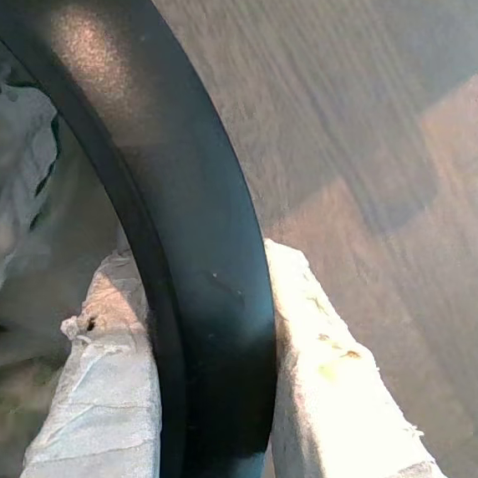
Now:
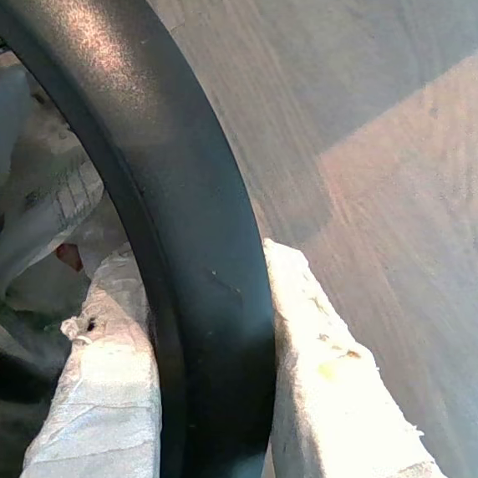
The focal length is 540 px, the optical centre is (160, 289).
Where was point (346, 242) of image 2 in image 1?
[456, 222]
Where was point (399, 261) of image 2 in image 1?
out of view
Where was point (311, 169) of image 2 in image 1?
[412, 132]
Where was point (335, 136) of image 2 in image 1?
[443, 87]
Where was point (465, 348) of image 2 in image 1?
out of view
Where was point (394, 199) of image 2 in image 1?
out of view
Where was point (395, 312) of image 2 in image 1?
out of view
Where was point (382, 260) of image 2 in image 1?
out of view
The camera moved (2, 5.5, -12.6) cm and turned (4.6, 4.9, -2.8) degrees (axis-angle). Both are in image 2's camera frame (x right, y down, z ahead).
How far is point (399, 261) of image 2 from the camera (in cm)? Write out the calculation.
Same point in image 1: out of view, so can't triangulate
Depth ≈ 77.8 cm
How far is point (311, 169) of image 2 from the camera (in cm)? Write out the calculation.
Same point in image 1: (412, 132)
Lens distortion: small
With the camera's turn undone = (412, 132) rotated by (-4.6, -4.9, 2.8) degrees = (360, 193)
Shift in x = 360 − 311 = 49 px
Pixels from centre = 360 − 160 = 200 px
Depth = (focal length × move right − pixels from centre × move ahead) / shift = (540 × 2 − 200 × (-12.6)) / 49 = (1080 − (-2520)) / 49 = 3600 / 49 = 73.5 cm
